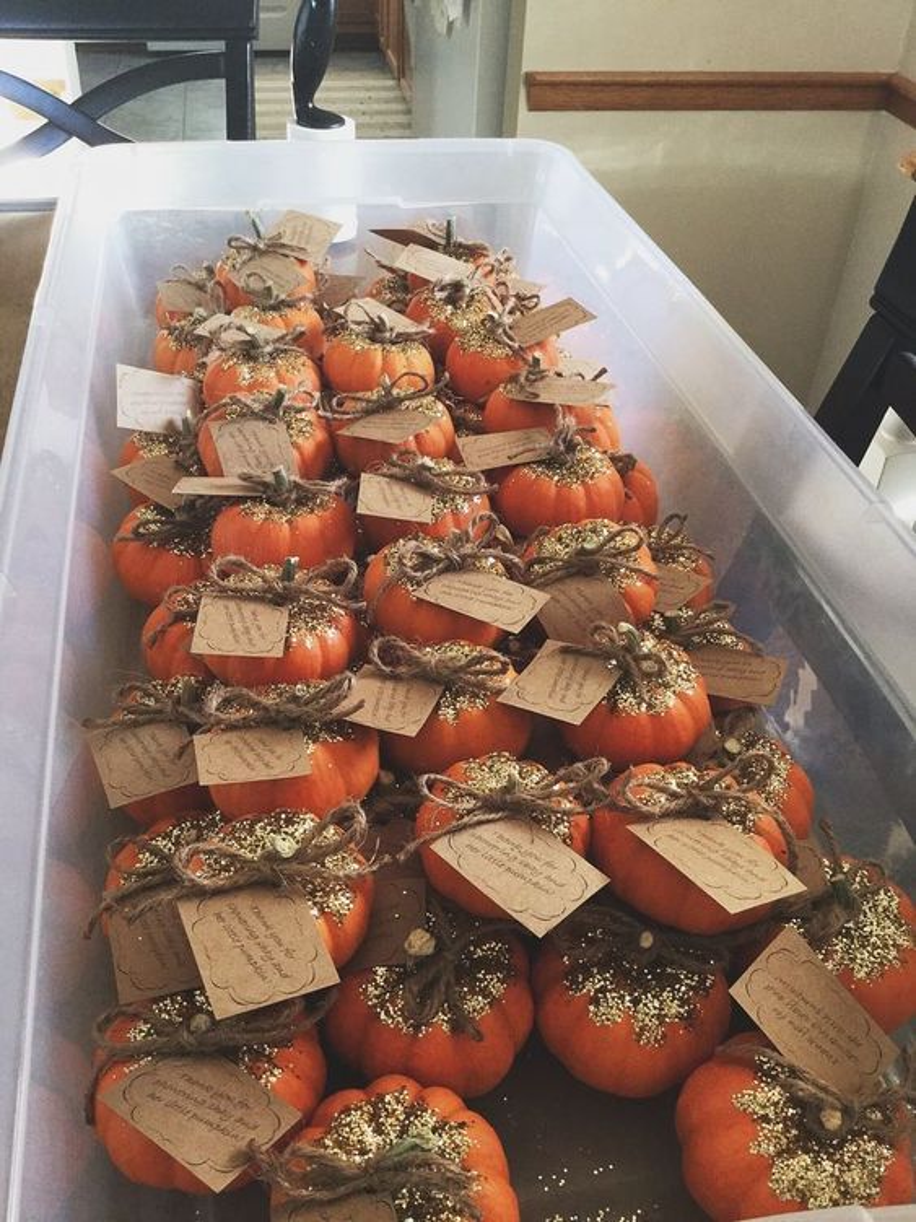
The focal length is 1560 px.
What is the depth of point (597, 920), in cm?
53.6
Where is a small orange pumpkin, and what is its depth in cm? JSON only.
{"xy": [183, 1029], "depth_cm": 49.2}
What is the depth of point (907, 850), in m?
0.599
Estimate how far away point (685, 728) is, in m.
0.590
